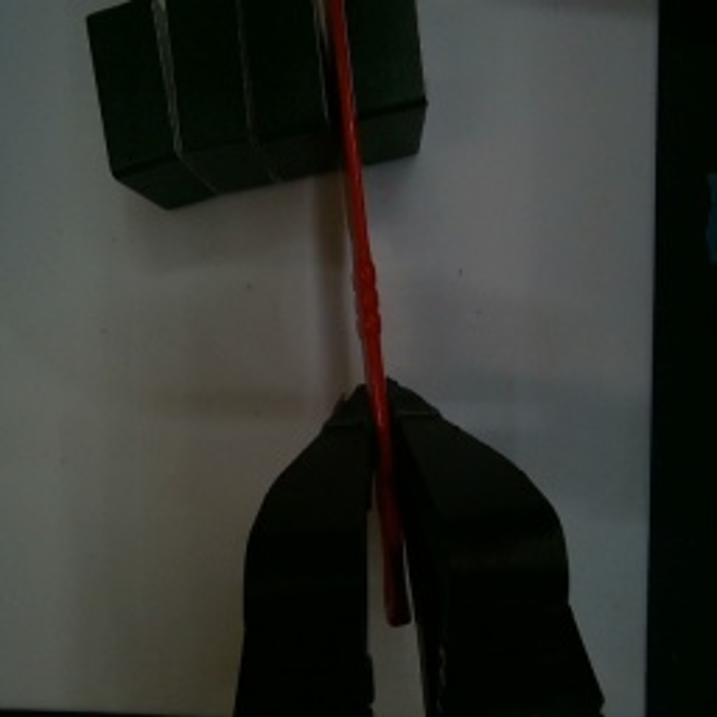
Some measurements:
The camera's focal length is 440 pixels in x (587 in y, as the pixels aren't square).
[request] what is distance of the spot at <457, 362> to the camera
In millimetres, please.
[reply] 161
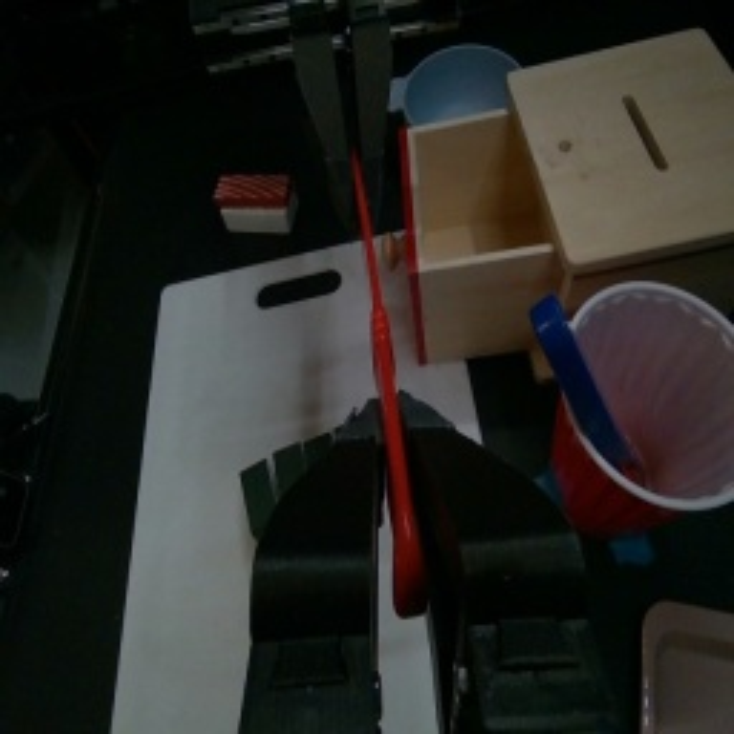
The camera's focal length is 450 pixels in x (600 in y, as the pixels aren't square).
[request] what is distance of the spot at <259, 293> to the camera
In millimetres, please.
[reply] 420
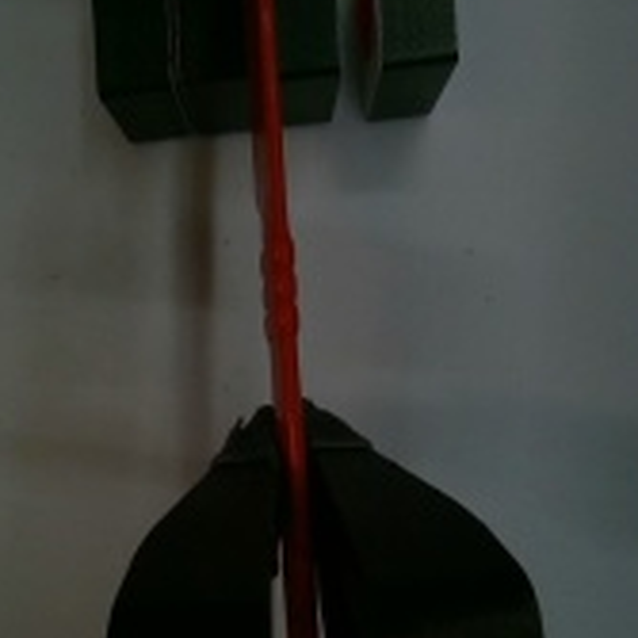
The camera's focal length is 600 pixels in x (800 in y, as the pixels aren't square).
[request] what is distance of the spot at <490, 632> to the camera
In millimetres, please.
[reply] 72
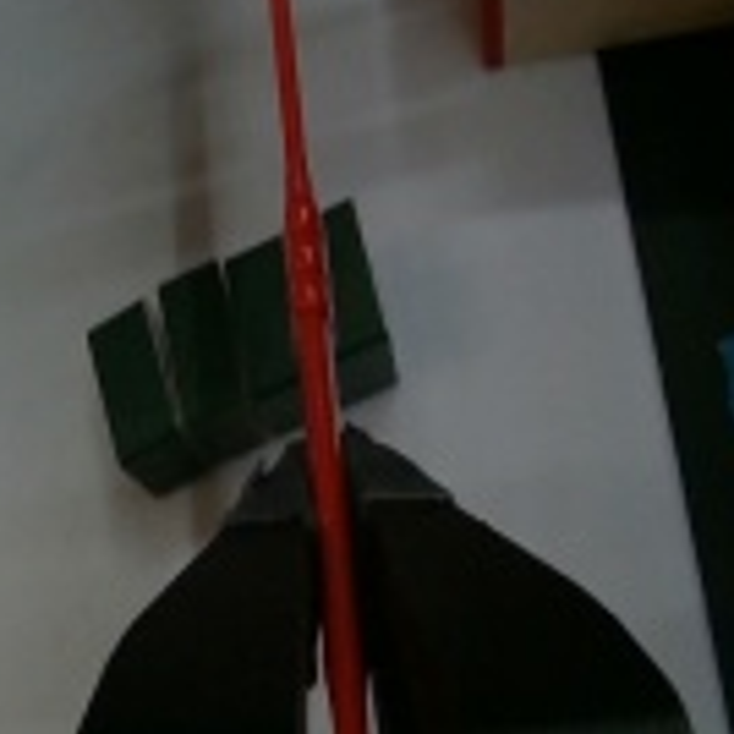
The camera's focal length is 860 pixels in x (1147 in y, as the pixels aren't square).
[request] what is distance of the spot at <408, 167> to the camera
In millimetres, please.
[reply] 293
